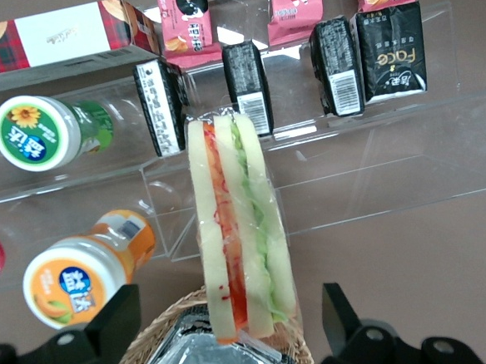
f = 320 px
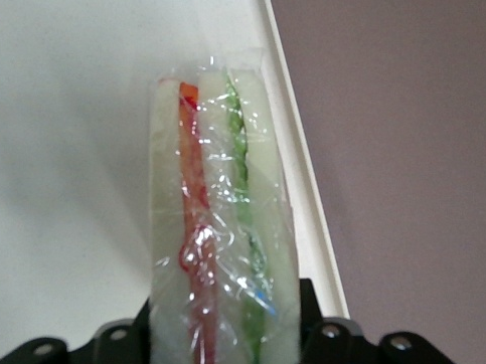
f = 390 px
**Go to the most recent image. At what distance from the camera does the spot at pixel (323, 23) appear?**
231 millimetres.

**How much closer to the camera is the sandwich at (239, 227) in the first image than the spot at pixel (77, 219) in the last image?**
36 millimetres.

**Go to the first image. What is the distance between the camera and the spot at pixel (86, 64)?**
302 millimetres.

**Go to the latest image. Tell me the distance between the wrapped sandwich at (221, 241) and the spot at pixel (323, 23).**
168 millimetres.

